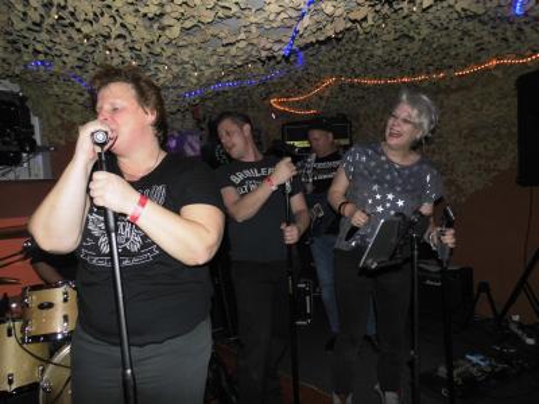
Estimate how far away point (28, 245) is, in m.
2.070
